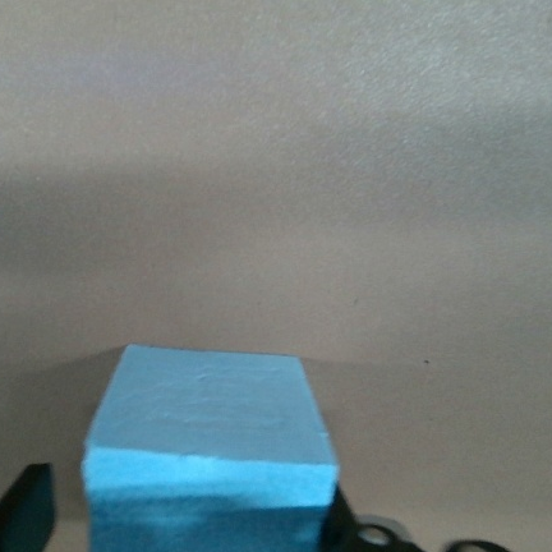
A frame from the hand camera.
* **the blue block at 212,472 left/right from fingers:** Right by 1.1 cm
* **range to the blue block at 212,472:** 11.5 cm
